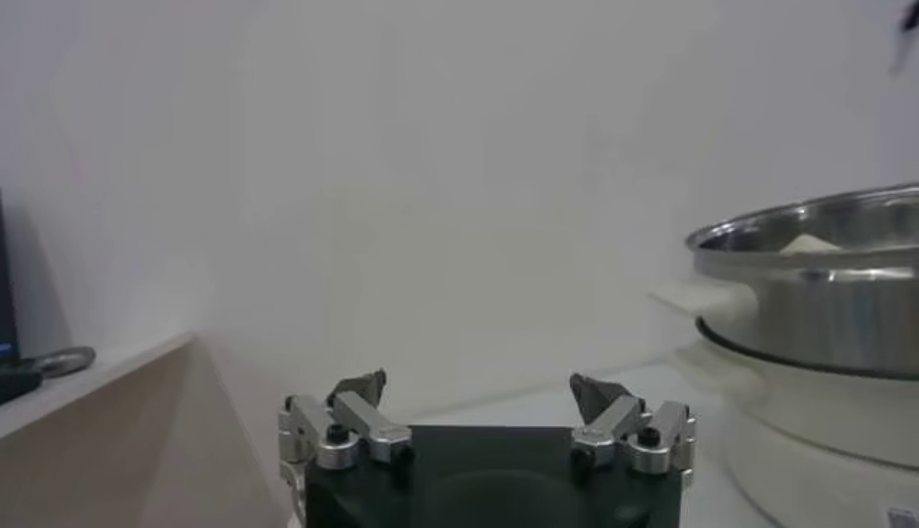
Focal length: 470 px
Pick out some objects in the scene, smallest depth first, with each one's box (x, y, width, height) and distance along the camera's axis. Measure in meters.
stainless steel steamer pot: [659, 184, 260, 196]; 0.274 m
white electric cooker: [653, 184, 266, 344]; 0.290 m
black electronic device: [0, 195, 20, 171]; 0.638 m

